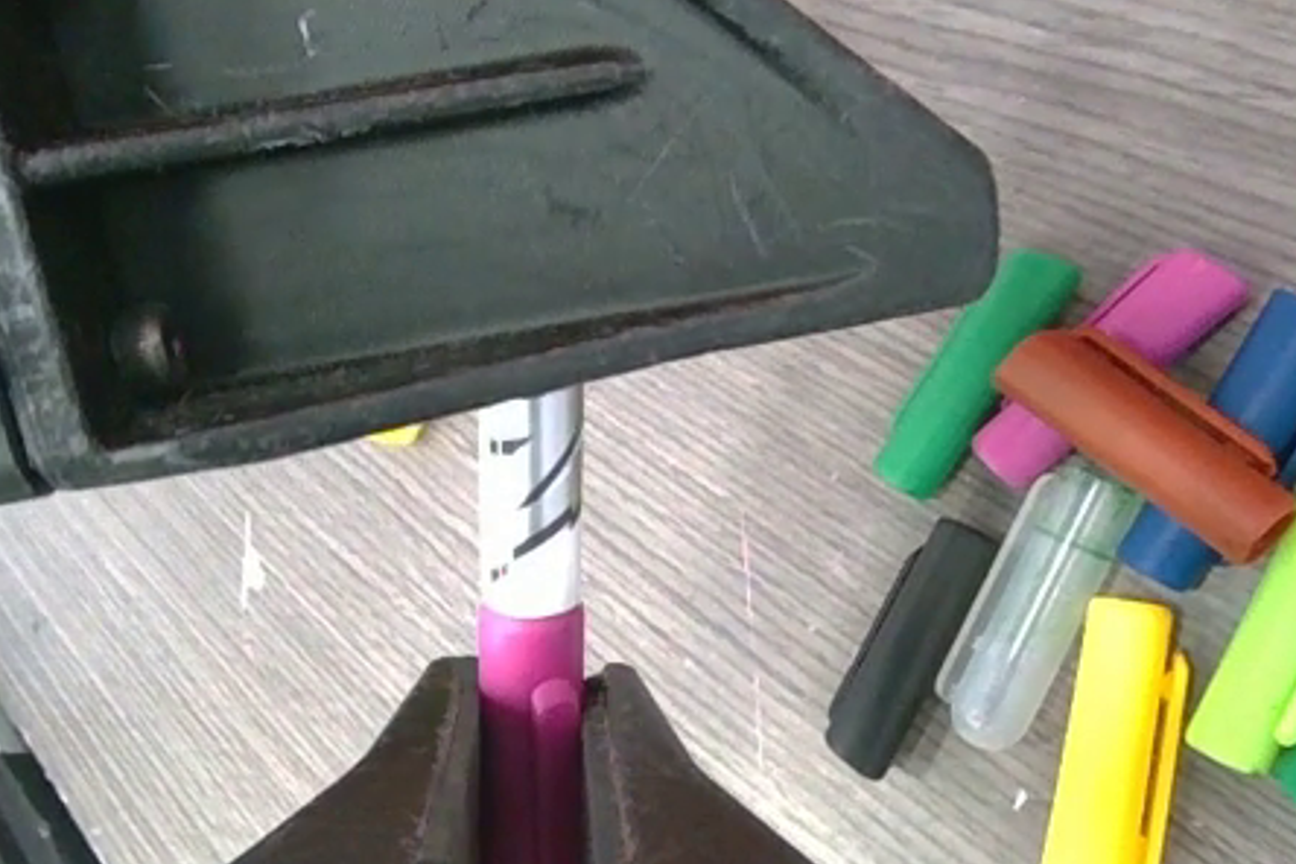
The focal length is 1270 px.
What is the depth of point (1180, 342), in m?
0.175
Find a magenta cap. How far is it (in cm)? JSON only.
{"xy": [1183, 290], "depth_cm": 17.4}
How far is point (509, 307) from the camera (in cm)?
10.6
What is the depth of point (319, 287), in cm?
10.3
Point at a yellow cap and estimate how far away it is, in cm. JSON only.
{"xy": [1131, 669], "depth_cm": 17.3}
